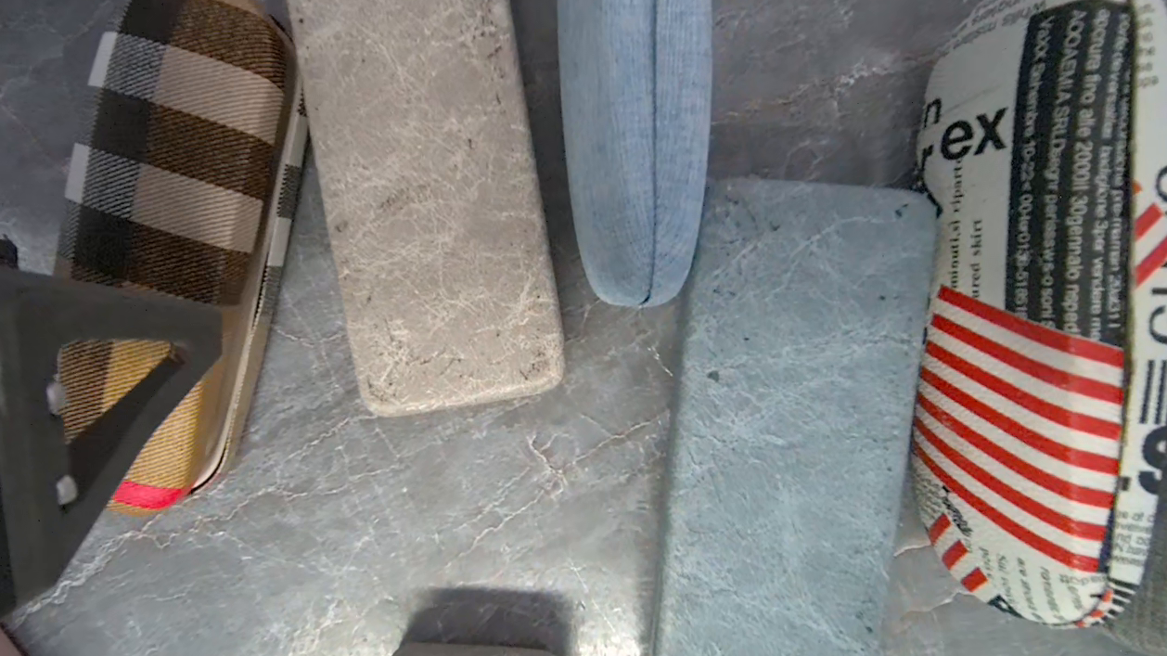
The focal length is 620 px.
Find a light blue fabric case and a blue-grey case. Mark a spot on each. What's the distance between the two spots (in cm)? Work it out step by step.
Light blue fabric case: pixel (633, 51), depth ≈ 15.6 cm
Blue-grey case: pixel (789, 449), depth ≈ 18.4 cm
Difference across the image ≈ 10.9 cm
Depth difference = 18.4 − 15.6 = 2.8 cm
Straight-line distance = √(difference across the image² + depth difference²) = √(10.9² + 2.8²) = 11.3 cm
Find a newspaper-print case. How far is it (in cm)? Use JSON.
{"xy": [1040, 302], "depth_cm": 15.8}
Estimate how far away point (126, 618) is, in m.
0.248
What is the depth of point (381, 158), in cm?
19.1
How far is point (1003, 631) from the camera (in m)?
0.214
